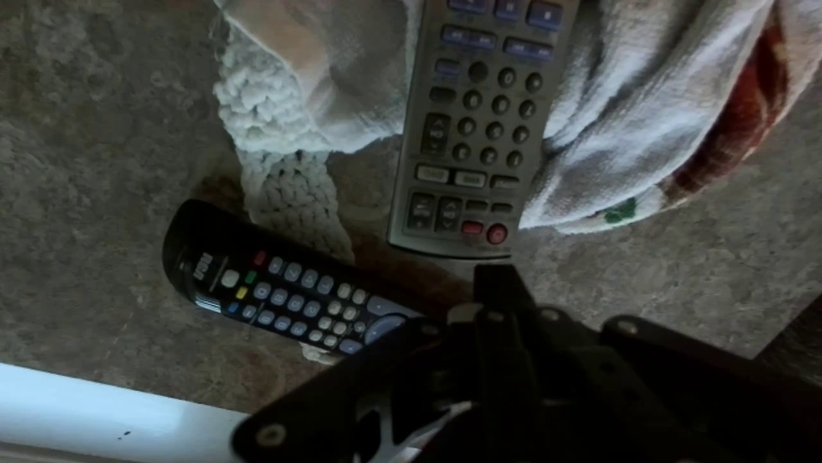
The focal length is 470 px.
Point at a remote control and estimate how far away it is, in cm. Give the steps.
Position in the image: (492, 44)
Opposite edges: (406, 110), (542, 133)
Span in pixels = √((542 - 406)² + (133 - 110)²) = 138 px
Physical span ≈ 4.8 cm
Depth = focal length · physical span / span in pixels = 470 · 4.8 / 138 = 16.3 cm
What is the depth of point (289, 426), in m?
0.087
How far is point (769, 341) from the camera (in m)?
0.337
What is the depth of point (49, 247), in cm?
23.0
